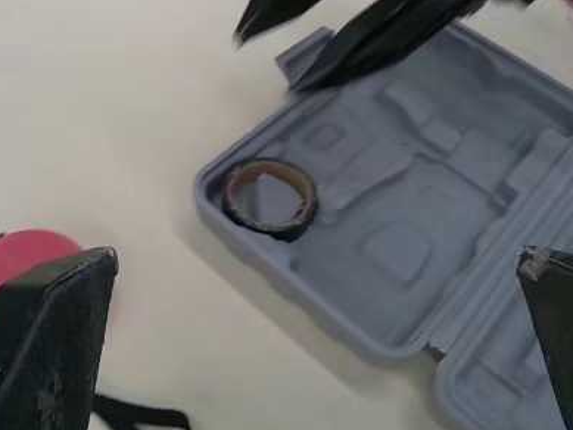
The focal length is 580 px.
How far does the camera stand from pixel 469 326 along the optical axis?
0.751 ft

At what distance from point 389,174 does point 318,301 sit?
0.081 metres

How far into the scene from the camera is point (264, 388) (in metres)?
0.229

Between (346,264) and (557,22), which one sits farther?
(557,22)

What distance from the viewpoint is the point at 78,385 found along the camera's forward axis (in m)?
0.081

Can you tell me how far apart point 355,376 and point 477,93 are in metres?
0.176

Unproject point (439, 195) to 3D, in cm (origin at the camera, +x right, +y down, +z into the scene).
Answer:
(7.4, -0.9, 28.1)

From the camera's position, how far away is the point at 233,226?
0.241m

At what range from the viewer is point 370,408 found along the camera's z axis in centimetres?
22.9

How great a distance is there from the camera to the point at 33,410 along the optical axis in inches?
2.59

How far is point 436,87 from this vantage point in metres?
0.316

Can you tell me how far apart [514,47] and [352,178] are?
0.170 meters

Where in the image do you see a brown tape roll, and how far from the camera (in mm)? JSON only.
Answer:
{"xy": [270, 195], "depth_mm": 262}

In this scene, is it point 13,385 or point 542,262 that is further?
point 542,262

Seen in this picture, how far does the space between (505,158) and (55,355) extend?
0.882 feet

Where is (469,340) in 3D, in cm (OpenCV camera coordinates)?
(7.1, 4.9, 22.5)

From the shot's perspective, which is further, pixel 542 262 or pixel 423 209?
pixel 423 209

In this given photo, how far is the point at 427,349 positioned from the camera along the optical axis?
232mm
